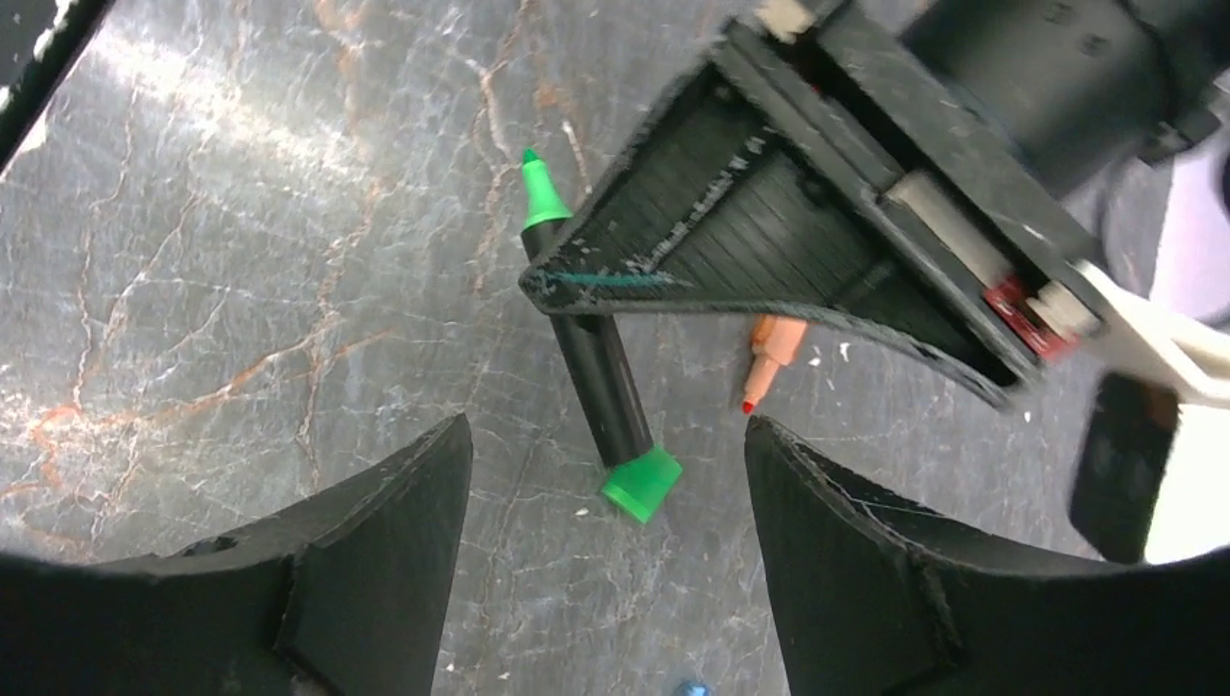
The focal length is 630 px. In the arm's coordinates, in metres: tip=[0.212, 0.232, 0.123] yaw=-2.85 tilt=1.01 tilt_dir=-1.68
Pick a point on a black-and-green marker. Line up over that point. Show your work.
Black-and-green marker: at (599, 398)
Where the gripper would land: (454, 393)
Offset right in the picture ≈ 0.013 m
Offset up in the picture ≈ 0.004 m
Picture right, in the arm's axes = (cos(yaw), sin(yaw)) = (cos(-2.85), sin(-2.85)) = (-0.958, -0.287)
Picture up, in the arm's axes = (-sin(yaw), cos(yaw)) = (0.287, -0.958)
Move = offset right × picture right + offset up × picture up = 0.013 × (-0.958, -0.287) + 0.004 × (0.287, -0.958) = (-0.011, -0.008) m
Goal = tip + move = (0.212, 0.232) + (-0.011, -0.008) = (0.201, 0.224) m
Length of the move = √((-0.011)² + (-0.008)²) = 0.014 m
Lined up before moving (within 0.02 m)? 0.014 < 0.02, so yes
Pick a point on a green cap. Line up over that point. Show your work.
Green cap: at (643, 479)
Where the gripper would land: (454, 393)
Offset right in the picture ≈ 0.078 m
Offset up in the picture ≈ -0.039 m
Picture right, in the arm's axes = (cos(yaw), sin(yaw)) = (cos(-2.85), sin(-2.85)) = (-0.958, -0.287)
Picture up, in the arm's axes = (-sin(yaw), cos(yaw)) = (0.287, -0.958)
Move = offset right × picture right + offset up × picture up = 0.078 × (-0.958, -0.287) + (-0.039) × (0.287, -0.958) = (-0.086, 0.015) m
Goal = tip + move = (0.212, 0.232) + (-0.086, 0.015) = (0.126, 0.247) m
Length of the move = √((-0.086)² + 0.015²) = 0.087 m
Lined up before moving (within 0.02 m)? 0.087 ≥ 0.02, so no
